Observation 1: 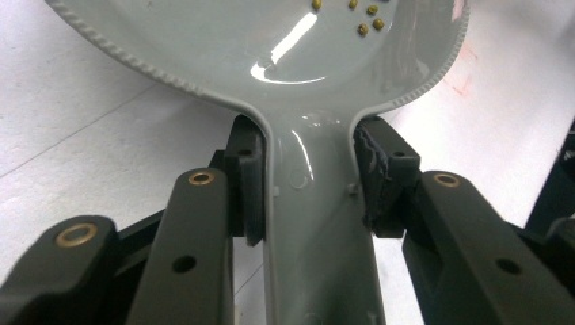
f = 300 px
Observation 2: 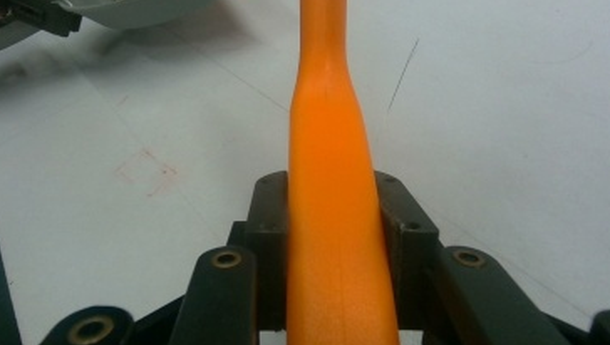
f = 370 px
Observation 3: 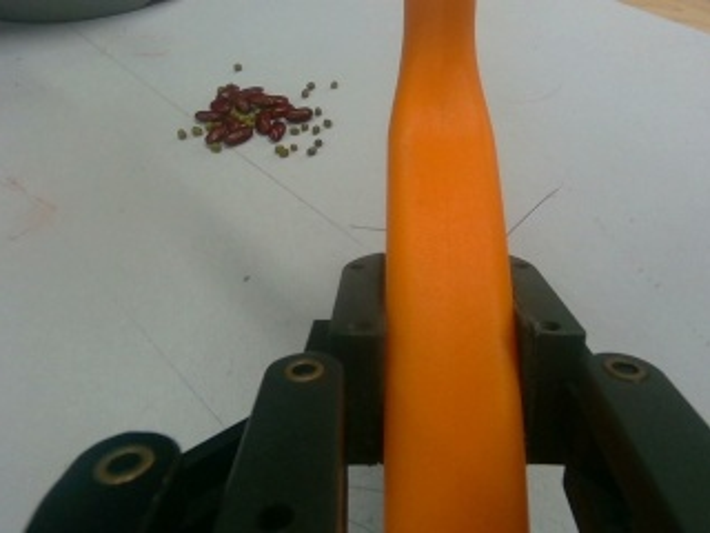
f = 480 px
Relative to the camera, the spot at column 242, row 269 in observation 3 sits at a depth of 21.6 cm.
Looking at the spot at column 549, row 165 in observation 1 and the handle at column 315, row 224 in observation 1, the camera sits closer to the handle at column 315, row 224 in observation 1.
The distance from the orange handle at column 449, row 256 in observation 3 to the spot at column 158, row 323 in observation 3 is 15.2 cm.
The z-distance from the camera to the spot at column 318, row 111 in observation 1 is 9.9 cm.
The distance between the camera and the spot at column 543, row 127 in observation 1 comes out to 21.9 cm.
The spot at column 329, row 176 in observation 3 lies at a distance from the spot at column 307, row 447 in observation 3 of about 20.4 cm.
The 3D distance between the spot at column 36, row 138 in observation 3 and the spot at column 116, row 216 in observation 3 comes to 8.6 cm.
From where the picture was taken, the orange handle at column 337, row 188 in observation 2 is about 9.0 cm away.
